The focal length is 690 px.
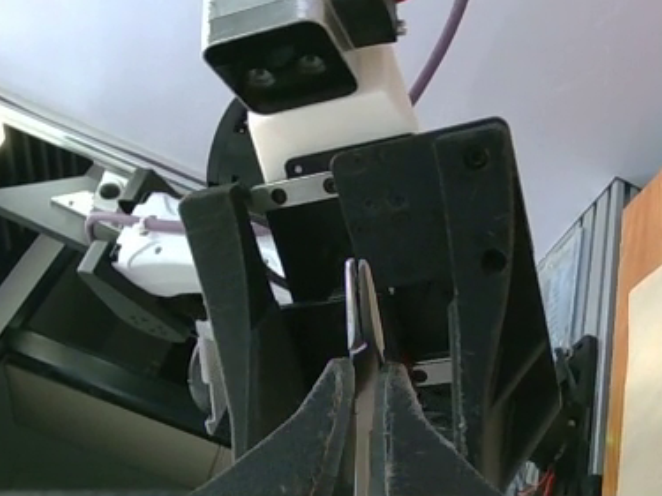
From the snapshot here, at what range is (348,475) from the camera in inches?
3.47

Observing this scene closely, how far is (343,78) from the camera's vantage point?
0.764 ft

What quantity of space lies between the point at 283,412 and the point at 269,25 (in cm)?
12.2

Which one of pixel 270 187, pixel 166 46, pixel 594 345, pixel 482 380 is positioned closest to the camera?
pixel 482 380

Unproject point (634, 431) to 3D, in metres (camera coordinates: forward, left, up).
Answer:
(0.495, -0.231, -0.140)

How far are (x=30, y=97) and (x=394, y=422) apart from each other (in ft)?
3.27

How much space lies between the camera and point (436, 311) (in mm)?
249

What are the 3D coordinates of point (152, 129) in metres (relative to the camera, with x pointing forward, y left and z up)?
(0.949, 0.234, 0.155)

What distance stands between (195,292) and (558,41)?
426 mm

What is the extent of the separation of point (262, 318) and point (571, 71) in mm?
559

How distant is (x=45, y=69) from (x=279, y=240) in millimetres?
785

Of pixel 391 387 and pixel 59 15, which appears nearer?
pixel 391 387

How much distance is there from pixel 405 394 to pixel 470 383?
3.12 inches

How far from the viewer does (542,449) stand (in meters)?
0.58

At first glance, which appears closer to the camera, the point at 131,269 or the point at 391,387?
the point at 391,387

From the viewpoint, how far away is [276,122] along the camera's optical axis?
0.25 m

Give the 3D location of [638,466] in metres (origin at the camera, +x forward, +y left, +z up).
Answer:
(0.469, -0.223, -0.159)

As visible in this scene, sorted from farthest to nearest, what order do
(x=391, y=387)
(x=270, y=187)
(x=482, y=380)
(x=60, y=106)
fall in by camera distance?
1. (x=60, y=106)
2. (x=270, y=187)
3. (x=482, y=380)
4. (x=391, y=387)

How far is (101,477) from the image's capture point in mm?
4529

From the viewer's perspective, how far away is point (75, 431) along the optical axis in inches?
172.70

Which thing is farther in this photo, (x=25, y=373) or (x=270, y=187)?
(x=25, y=373)

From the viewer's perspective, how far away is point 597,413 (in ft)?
1.84

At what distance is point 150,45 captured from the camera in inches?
33.01
